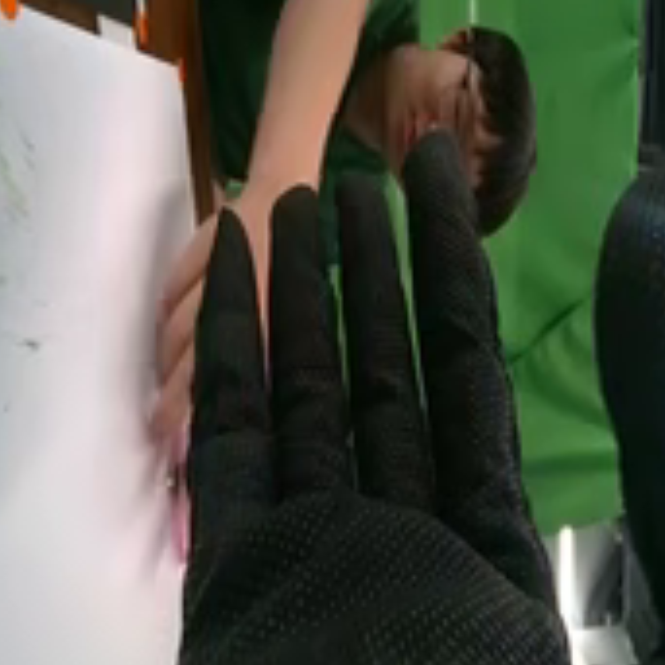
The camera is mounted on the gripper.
How much farther the point at (523, 44) is than the point at (83, 550) from the camera: 38.3 in.
How much farther the point at (157, 340) is than the point at (118, 596) from the camera: 2.2 in.
The point at (589, 375) lies at roughly 51.1 in from the camera.
The camera depth at the point at (585, 153) is 47.9 in.
In camera coordinates, the point at (616, 499) has a depth of 52.7 in.
The straight-line distance between the point at (523, 44) and the point at (83, 550) is 50.7 in.
